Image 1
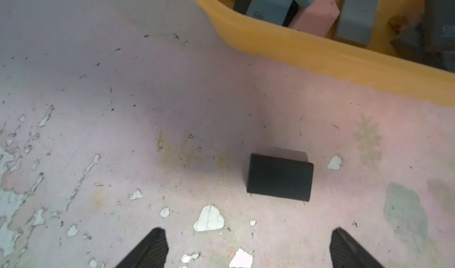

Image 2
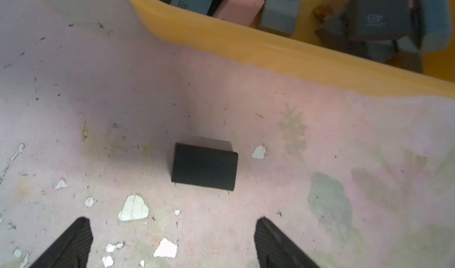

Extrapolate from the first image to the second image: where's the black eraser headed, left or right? left
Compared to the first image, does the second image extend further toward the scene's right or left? right
